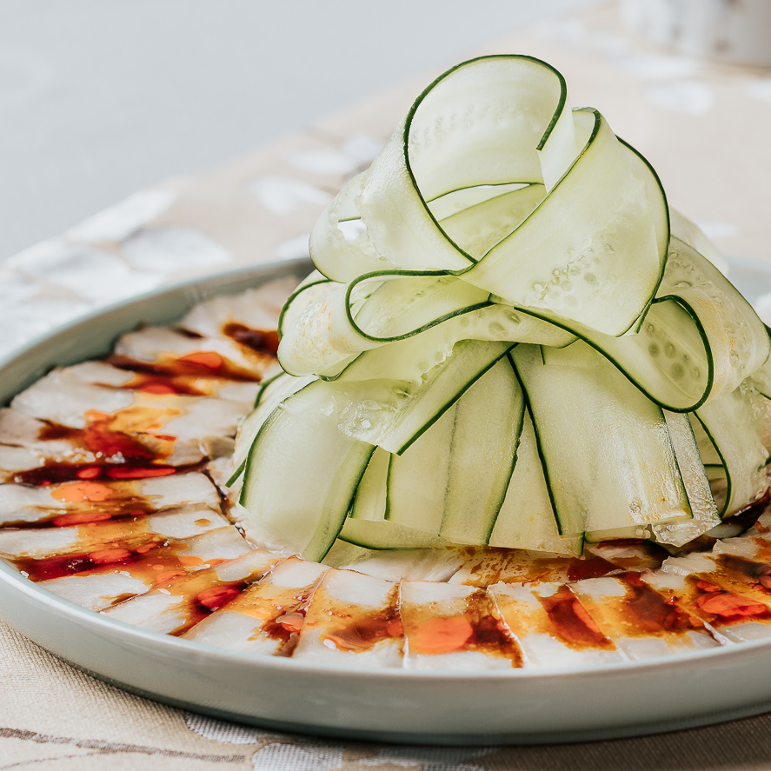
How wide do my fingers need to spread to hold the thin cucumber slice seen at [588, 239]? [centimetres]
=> 4.0 cm
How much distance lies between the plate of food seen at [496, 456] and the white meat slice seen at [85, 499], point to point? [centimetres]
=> 10.4 cm
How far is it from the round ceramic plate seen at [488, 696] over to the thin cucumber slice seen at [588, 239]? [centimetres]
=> 10.8 cm
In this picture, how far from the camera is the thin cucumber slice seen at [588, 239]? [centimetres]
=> 59.0 cm
